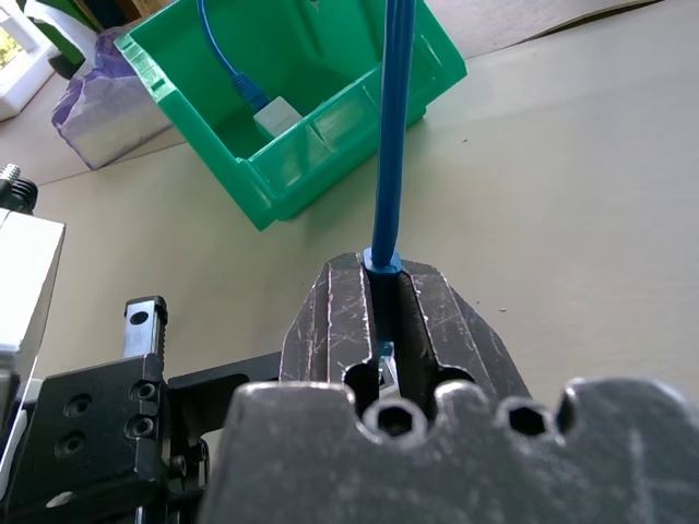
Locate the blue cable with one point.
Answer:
(389,141)

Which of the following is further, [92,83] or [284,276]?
[92,83]

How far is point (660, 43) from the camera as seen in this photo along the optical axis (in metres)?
0.198

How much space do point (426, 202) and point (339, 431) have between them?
0.537 feet

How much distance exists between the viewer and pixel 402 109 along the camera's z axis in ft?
0.241

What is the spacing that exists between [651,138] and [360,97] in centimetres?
12.0

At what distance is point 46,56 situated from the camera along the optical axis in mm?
568

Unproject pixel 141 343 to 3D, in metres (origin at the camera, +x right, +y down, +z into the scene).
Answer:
(-0.066, 0.026, 0.140)

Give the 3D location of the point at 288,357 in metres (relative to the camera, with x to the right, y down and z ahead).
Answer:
(-0.009, 0.015, 0.066)

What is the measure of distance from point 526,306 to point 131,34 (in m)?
0.267

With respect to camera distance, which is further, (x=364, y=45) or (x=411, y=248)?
(x=364, y=45)

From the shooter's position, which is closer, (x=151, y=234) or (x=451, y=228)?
(x=451, y=228)

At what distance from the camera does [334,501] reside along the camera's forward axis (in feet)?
0.124

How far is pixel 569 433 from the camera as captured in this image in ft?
0.144

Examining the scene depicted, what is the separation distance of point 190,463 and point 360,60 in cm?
22.0

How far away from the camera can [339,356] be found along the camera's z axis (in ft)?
0.209

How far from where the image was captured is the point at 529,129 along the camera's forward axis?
7.84 inches

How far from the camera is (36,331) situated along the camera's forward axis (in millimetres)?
84
